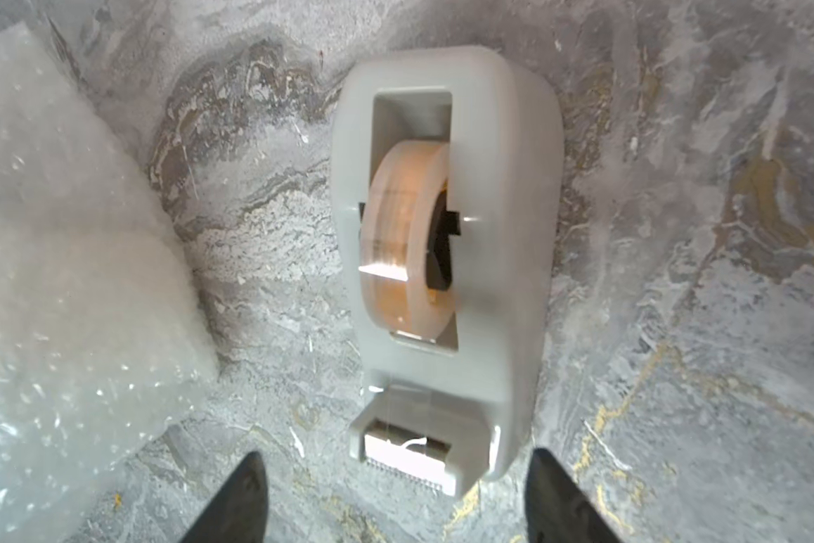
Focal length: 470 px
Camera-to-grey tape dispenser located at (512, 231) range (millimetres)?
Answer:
118 millimetres
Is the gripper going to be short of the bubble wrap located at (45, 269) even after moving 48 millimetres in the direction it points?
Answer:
yes
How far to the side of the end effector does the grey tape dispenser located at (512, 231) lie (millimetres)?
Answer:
right: 27 millimetres
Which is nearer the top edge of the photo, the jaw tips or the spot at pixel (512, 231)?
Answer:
the spot at pixel (512, 231)
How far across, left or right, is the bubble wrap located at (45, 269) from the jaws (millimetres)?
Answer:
left: 129 millimetres
